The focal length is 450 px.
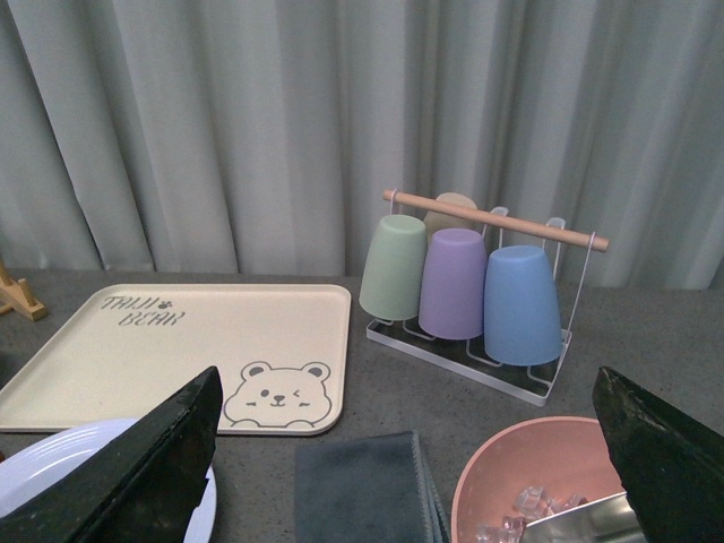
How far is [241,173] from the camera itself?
652mm

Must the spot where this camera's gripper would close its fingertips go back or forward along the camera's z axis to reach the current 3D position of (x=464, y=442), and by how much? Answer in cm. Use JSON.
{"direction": "forward", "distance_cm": 33.7}

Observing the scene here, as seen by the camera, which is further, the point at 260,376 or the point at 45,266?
the point at 45,266

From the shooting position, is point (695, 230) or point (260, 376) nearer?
point (260, 376)

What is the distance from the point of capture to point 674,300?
2.153ft

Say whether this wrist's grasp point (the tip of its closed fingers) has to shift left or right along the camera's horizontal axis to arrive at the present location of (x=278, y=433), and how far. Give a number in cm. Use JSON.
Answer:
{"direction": "left", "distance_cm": 9.1}

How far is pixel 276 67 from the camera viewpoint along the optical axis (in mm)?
558

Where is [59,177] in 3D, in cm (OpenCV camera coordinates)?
(-44.6, -14.7, 65.6)

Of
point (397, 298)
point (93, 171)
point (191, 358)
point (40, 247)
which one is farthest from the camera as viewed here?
point (40, 247)

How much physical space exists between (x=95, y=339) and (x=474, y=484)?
517mm

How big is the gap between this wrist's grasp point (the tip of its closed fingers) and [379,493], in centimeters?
31.9

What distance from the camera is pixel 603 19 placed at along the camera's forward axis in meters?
0.543

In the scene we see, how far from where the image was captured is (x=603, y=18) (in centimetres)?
54.2

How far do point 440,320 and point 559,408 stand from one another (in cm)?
15.7

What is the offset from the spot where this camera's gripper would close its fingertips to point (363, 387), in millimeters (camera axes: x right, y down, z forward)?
(-7, 102, 406)

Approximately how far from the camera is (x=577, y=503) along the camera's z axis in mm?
342

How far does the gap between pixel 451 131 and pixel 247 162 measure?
29.4 centimetres

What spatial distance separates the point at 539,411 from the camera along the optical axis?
0.471m

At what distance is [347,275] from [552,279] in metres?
0.373

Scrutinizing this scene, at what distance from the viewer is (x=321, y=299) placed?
2.197 ft

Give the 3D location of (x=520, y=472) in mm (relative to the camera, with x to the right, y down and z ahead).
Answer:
(121, 149, 341)

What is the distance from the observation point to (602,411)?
0.319ft

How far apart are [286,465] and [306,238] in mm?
361

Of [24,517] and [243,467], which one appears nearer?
[24,517]

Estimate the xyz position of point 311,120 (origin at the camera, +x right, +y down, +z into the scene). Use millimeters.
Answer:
(-68, -210, 603)

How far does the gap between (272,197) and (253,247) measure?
9.6 centimetres

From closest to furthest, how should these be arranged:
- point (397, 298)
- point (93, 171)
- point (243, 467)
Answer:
1. point (243, 467)
2. point (397, 298)
3. point (93, 171)
